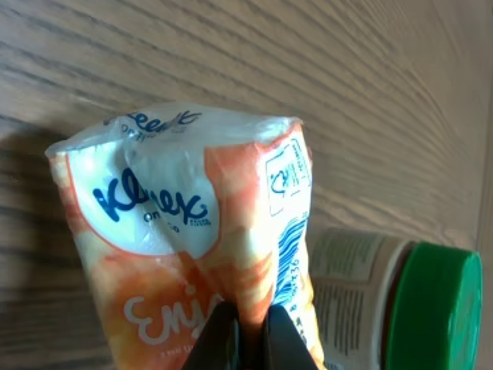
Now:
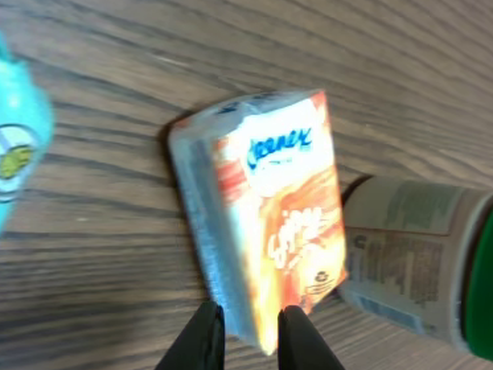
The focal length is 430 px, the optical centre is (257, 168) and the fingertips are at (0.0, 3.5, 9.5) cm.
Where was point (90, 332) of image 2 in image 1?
out of view
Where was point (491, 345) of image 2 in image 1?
out of view
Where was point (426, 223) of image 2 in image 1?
[347, 270]
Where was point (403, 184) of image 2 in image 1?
[327, 231]
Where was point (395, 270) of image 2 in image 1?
[320, 317]
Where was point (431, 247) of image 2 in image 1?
[353, 294]
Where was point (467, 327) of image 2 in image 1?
out of view
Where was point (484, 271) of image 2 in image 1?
[402, 317]
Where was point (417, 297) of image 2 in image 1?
[340, 345]
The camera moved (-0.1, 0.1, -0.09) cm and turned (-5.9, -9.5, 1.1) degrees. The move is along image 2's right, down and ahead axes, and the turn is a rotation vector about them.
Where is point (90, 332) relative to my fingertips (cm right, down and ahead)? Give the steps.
In image 1: out of view, so can't triangulate
Estimated depth ~ 12.0 cm
Right of the camera = (x - centre x) * depth / focal length = (90 - 257) * 12.0 / 430 = -4.7 cm
Down from the camera = (y - centre y) * depth / focal length = (332 - 168) * 12.0 / 430 = 4.6 cm
From the fingertips = (right, down, depth) - fingertips = (-4.7, 4.6, 12.0) - (0.0, 3.5, 9.5) = (-4.7, 1.1, 2.5) cm
Between the fingers? no
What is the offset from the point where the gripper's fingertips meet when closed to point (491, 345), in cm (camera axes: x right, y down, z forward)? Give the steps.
In image 1: out of view, so can't triangulate
Estimated depth ~ 15.1 cm
Right of the camera = (x - centre x) * depth / focal length = (491 - 257) * 15.1 / 430 = 8.2 cm
Down from the camera = (y - centre y) * depth / focal length = (345 - 168) * 15.1 / 430 = 6.2 cm
From the fingertips = (right, down, depth) - fingertips = (8.2, 6.2, 15.1) - (0.0, 3.5, 9.5) = (8.2, 2.7, 5.6) cm
Between the fingers? no
